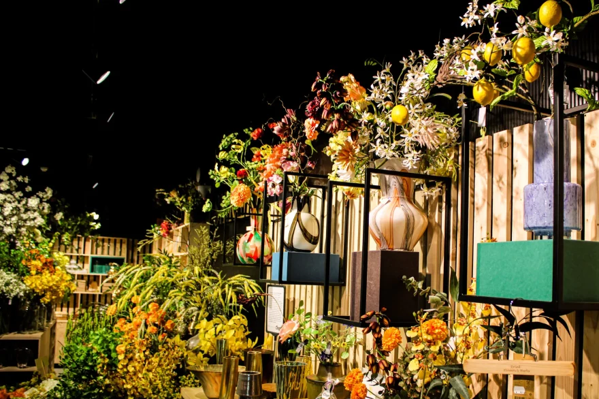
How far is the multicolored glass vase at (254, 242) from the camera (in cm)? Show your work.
Edges: (236, 246), (275, 246)
Actual span ≈ 22.5 cm
Span in pixels = 275 - 236 = 39 px
Focal length ≈ 560 px
Distance from the camera = focal length · actual span / span in pixels = 560 · 22.5 / 39 = 323.1 cm
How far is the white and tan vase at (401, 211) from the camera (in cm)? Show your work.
Edges: (399, 158), (395, 249)
Actual span ≈ 30.2 cm
Span in pixels = √((399 - 395)² + (249 - 158)²) = 91 px
Distance from the camera = focal length · actual span / span in pixels = 560 · 30.2 / 91 = 185.8 cm
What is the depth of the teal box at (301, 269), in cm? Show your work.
Edges: (271, 265), (339, 269)
Actual span ≈ 30.5 cm
Span in pixels = √((339 - 271)² + (269 - 265)²) = 68 px
Distance from the camera = focal length · actual span / span in pixels = 560 · 30.5 / 68 = 251.2 cm
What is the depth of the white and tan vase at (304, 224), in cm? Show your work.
Edges: (304, 196), (300, 251)
Actual span ≈ 25.2 cm
Span in pixels = √((304 - 300)² + (251 - 196)²) = 55 px
Distance from the camera = focal length · actual span / span in pixels = 560 · 25.2 / 55 = 256.6 cm
